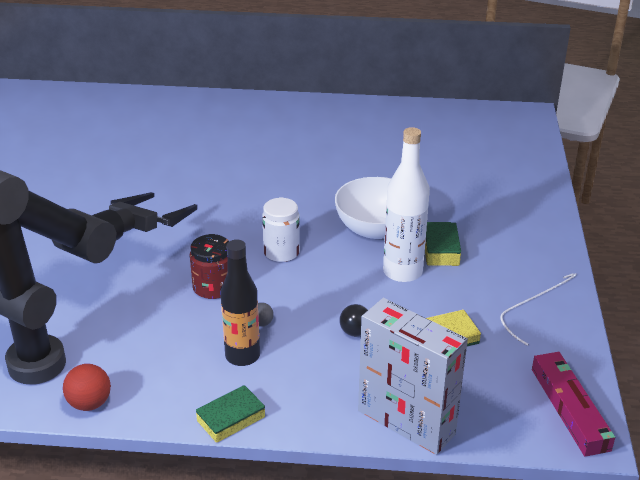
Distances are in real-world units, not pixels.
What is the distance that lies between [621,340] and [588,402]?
3.758ft

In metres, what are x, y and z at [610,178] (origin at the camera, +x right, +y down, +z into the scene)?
(0.984, -0.208, 3.240)

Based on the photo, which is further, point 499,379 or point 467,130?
point 467,130

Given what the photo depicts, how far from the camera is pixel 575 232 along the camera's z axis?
1.932 meters

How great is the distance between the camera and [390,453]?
145.9 cm

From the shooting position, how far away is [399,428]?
148.2 centimetres

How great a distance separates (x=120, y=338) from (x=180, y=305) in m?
0.130

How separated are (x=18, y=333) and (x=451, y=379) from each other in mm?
692

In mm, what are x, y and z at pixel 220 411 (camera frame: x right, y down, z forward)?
(-155, 268, 1493)

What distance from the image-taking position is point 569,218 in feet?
6.470

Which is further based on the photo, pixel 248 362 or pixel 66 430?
pixel 248 362

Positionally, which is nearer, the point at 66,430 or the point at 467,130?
the point at 66,430

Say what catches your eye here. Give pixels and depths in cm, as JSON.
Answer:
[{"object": "sponge", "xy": [442, 244], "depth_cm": 183.7}]

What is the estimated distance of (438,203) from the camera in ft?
6.613

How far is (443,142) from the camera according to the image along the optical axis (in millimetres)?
2222

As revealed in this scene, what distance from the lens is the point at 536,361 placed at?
1582mm

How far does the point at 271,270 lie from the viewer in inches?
71.93

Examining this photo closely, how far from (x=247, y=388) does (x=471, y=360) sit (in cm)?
38.7
